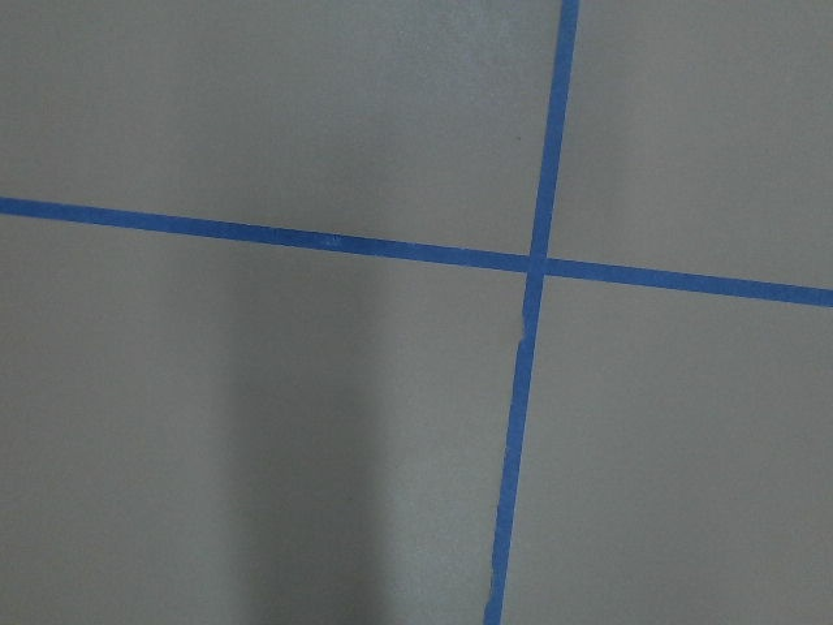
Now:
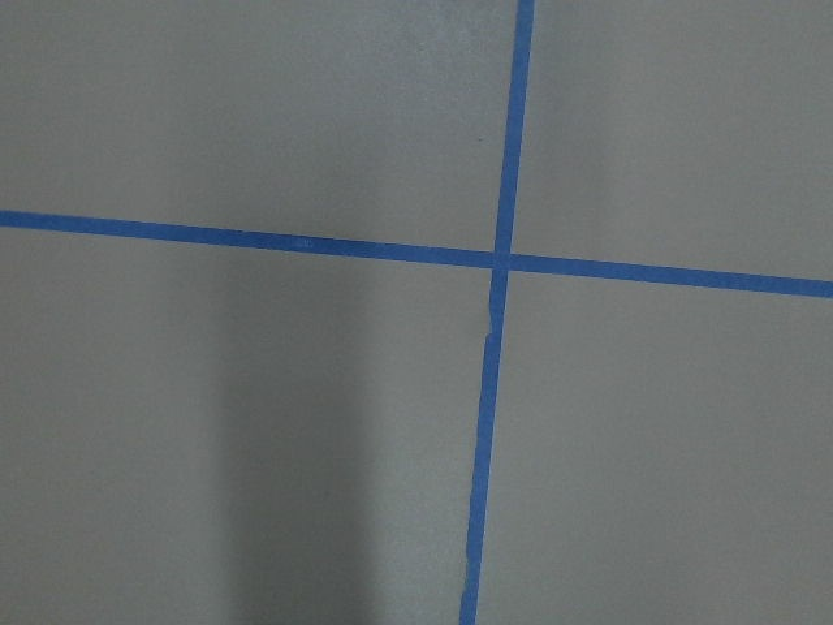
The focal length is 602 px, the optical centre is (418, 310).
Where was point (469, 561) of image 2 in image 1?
[494, 572]
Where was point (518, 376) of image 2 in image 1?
[551, 385]
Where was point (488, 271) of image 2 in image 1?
[523, 275]
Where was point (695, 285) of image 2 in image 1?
[738, 296]
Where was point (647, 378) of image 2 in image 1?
[684, 390]
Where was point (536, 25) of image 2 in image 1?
[581, 18]
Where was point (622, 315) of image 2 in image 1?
[661, 325]
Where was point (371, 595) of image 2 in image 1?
[393, 603]
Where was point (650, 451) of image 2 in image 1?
[684, 465]
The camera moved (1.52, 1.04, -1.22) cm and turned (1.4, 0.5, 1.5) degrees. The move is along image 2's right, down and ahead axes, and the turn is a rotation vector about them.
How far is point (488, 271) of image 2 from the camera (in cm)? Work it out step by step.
Match in image 1: (523, 275)
Lens distortion: small
With the camera's turn undone = (523, 275) rotated by (-1.4, -0.5, -1.5) degrees = (517, 287)
Parallax in x = 517 - 488 = 29 px
Pixels from centre = 517 - 418 = 99 px
Depth = (focal length * move right - pixels from centre * move ahead) / parallax = (602 * 1.52 - 99 * (-1.22)) / 29 = (915.04 - (-120.78)) / 29 = 1035.82 / 29 = 35.7 cm
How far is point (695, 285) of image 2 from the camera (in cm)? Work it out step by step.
Match in image 1: (738, 296)
Lens distortion: small
With the camera's turn undone = (738, 296) rotated by (-1.4, -0.5, -1.5) degrees = (731, 302)
Parallax in x = 731 - 695 = 36 px
Pixels from centre = 731 - 418 = 313 px
Depth = (focal length * move right - pixels from centre * move ahead) / parallax = (602 * 1.52 - 313 * (-1.22)) / 36 = (915.04 - (-381.86)) / 36 = 1296.9 / 36 = 36.0 cm
